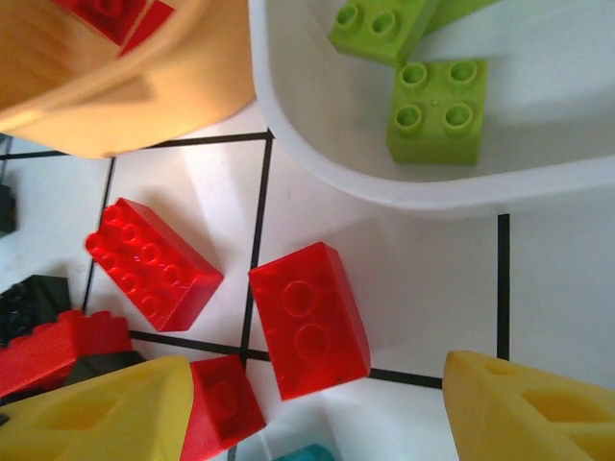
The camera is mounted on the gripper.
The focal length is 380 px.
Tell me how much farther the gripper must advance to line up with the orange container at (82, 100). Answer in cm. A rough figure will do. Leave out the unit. 8
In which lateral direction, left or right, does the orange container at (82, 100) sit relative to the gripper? left
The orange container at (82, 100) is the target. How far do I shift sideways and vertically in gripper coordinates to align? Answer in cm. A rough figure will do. 9 to the left, 5 up
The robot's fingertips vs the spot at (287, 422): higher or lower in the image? higher
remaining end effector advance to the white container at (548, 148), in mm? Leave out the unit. 66
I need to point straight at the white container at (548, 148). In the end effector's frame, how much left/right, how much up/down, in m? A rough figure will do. 0.08 to the right, 0.04 up
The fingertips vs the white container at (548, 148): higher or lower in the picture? lower
